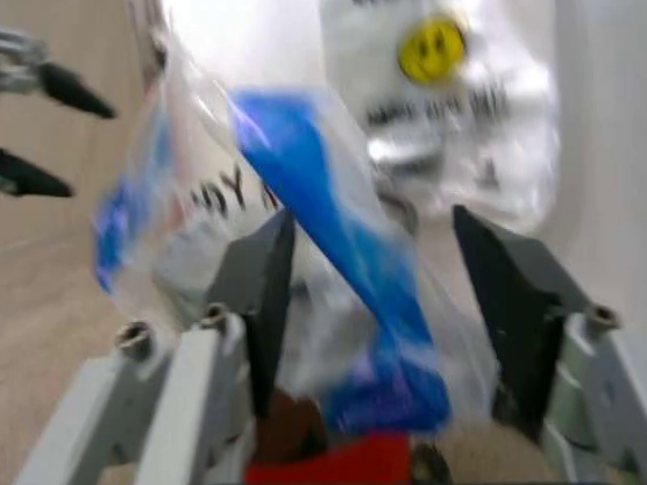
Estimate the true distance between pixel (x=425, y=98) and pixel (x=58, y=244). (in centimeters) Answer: approximately 134.1 cm
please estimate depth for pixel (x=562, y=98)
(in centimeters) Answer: approximately 42.5 cm
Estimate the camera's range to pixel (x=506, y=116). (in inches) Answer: approximately 16.1 in
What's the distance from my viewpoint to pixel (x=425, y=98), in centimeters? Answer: approximately 51.2 cm
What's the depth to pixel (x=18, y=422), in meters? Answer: approximately 0.653 m
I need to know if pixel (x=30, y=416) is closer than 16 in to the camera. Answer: nope
